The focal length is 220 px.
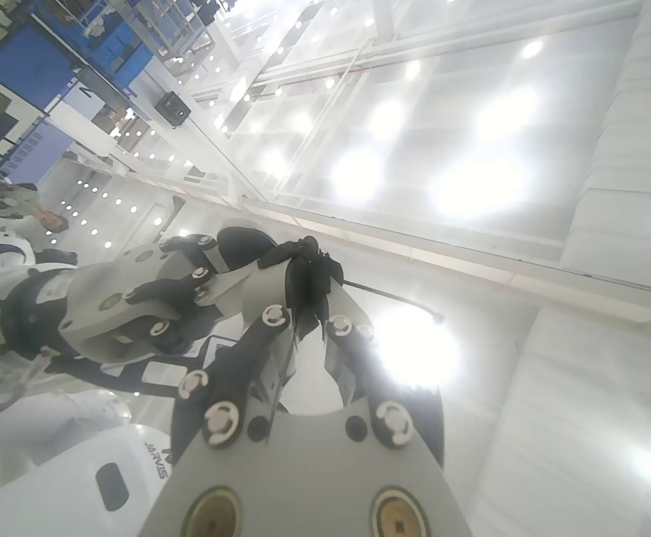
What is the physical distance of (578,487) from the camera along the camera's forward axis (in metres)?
1.301

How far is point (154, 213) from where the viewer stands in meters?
5.918

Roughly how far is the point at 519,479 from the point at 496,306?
4.602 ft

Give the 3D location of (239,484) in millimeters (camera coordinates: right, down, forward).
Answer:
(-18, 52, 54)

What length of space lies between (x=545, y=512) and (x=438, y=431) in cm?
230.2

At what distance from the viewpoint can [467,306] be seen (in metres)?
2.422

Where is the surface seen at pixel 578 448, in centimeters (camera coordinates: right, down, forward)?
(160.8, 110.4, 137.7)

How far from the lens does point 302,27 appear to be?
5396 millimetres

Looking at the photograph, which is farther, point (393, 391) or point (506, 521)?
point (506, 521)

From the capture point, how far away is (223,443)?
60mm

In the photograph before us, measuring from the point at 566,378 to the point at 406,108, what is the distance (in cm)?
408.6

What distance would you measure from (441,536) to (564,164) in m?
3.724

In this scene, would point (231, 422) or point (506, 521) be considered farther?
point (506, 521)

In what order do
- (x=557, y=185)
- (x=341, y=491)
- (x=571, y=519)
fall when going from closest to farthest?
(x=341, y=491)
(x=571, y=519)
(x=557, y=185)

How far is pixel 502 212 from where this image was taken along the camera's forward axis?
2472mm

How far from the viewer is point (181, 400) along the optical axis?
70 mm

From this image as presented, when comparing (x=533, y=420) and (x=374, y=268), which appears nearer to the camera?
(x=533, y=420)

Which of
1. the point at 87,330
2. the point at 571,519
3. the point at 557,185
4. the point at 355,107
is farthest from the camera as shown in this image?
the point at 355,107

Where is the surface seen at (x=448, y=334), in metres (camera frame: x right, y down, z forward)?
(1.392, 0.692, 2.327)

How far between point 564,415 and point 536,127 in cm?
310.9

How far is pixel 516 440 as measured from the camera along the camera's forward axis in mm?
1576

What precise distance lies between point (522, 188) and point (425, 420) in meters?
3.411

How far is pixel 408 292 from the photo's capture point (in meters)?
2.770
